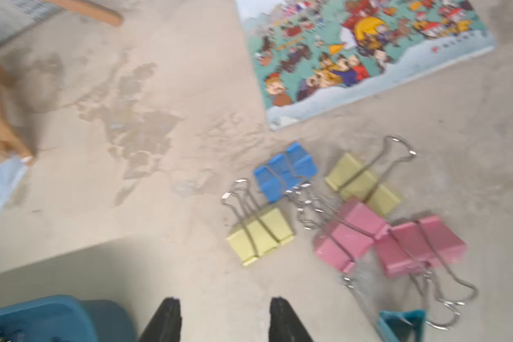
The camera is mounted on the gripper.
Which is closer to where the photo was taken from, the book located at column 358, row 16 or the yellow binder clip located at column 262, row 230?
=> The yellow binder clip is closer to the camera.
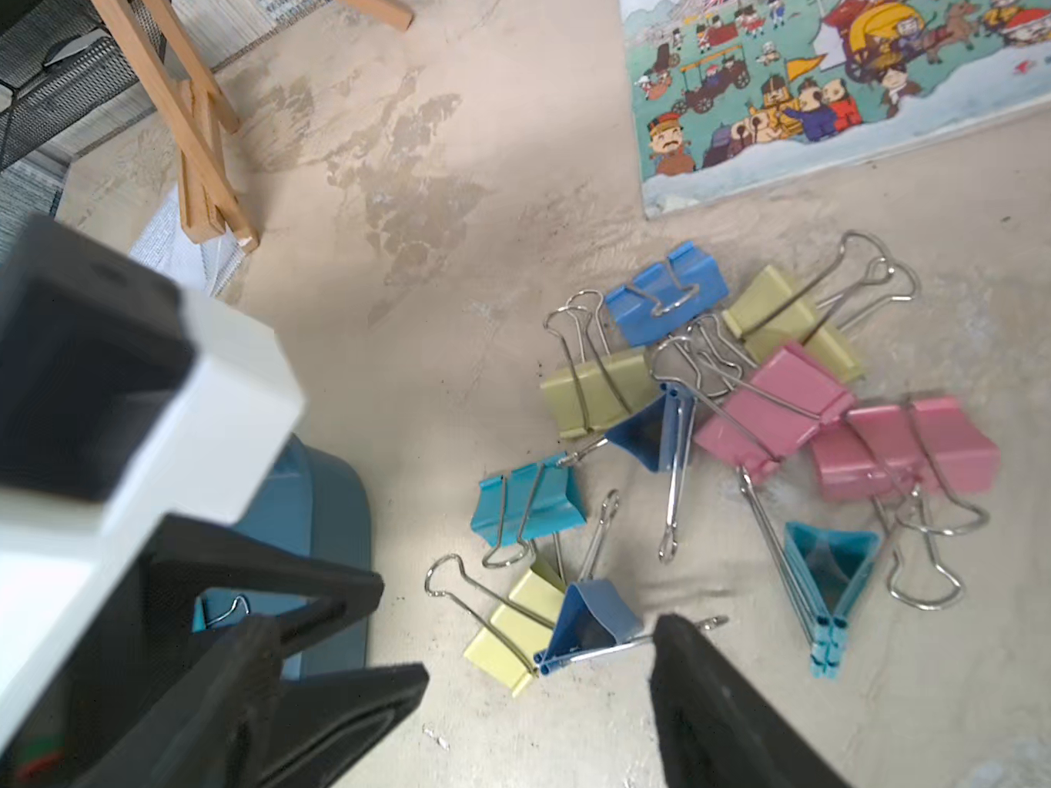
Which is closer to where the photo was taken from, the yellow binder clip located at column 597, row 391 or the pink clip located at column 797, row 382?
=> The pink clip is closer to the camera.
